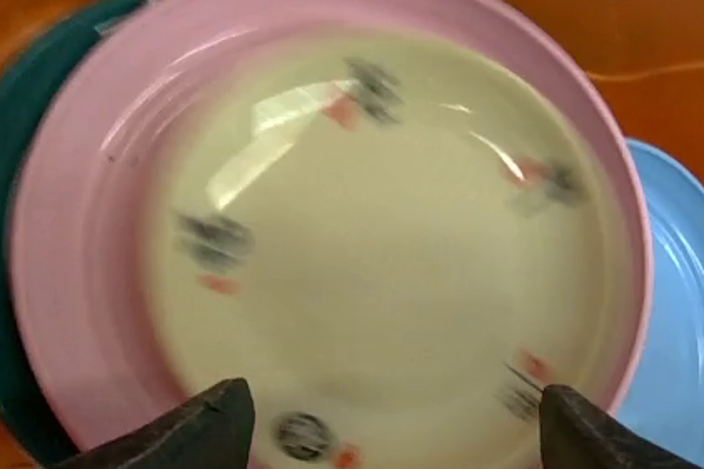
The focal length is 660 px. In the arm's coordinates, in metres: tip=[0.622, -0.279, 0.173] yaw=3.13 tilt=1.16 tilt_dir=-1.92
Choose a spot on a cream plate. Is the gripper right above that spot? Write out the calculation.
Cream plate: at (386, 232)
Where the gripper would land: (296, 403)
Gap right in the image ≈ 0.022 m
Gap up in the image ≈ 0.052 m
Image right, in the arm's axes = (cos(yaw), sin(yaw)) = (cos(3.13), sin(3.13)) = (-1.000, 0.012)
Image up, in the arm's axes = (-sin(yaw), cos(yaw)) = (-0.012, -1.000)
Move = gap right × image right + gap up × image up = 0.022 × (-1.000, 0.012) + 0.052 × (-0.012, -1.000) = (-0.023, -0.052) m
Target = tip + move = (0.622, -0.279) + (-0.023, -0.052) = (0.599, -0.331) m
Length of the move = √((-0.023)² + (-0.052)²) = 0.057 m
Lined up (within 0.02 m)? 0.057 ≥ 0.02, so no
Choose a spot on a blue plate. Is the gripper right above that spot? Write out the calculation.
Blue plate: at (698, 393)
Where the gripper would land: (296, 403)
Gap right in the image ≈ 0.231 m
Gap up in the image ≈ 0.011 m
Image right, in the arm's axes = (cos(yaw), sin(yaw)) = (cos(3.13), sin(3.13)) = (-1.000, 0.012)
Image up, in the arm's axes = (-sin(yaw), cos(yaw)) = (-0.012, -1.000)
Move = gap right × image right + gap up × image up = 0.231 × (-1.000, 0.012) + 0.011 × (-0.012, -1.000) = (-0.231, -0.008) m
Target = tip + move = (0.622, -0.279) + (-0.231, -0.008) = (0.391, -0.287) m
Length of the move = √((-0.231)² + (-0.008)²) = 0.231 m
Lined up (within 0.02 m)? 0.231 ≥ 0.02, so no
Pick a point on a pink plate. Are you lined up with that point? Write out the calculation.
Pink plate: at (104, 376)
Where the gripper would land: (296, 403)
Gap right in the image ≈ -0.048 m
Gap up in the image ≈ 0.006 m
Image right, in the arm's axes = (cos(yaw), sin(yaw)) = (cos(3.13), sin(3.13)) = (-1.000, 0.012)
Image up, in the arm's axes = (-sin(yaw), cos(yaw)) = (-0.012, -1.000)
Move = gap right × image right + gap up × image up = -0.048 × (-1.000, 0.012) + 0.006 × (-0.012, -1.000) = (0.048, -0.007) m
Target = tip + move = (0.622, -0.279) + (0.048, -0.007) = (0.670, -0.286) m
Length of the move = √(0.048² + (-0.007)²) = 0.049 m
Lined up (within 0.02 m)? 0.049 ≥ 0.02, so no
